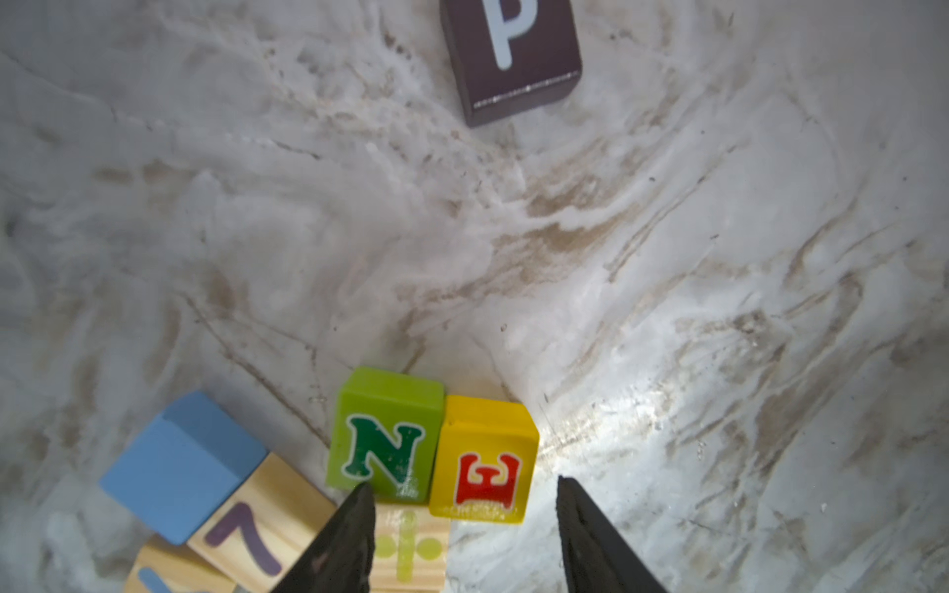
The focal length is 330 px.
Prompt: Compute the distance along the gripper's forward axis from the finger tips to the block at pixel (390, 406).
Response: 0.9 centimeters along the approach axis.

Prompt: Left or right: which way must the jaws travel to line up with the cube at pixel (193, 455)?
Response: Pretty sure it's left.

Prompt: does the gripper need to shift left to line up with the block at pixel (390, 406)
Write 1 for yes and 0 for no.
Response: 1

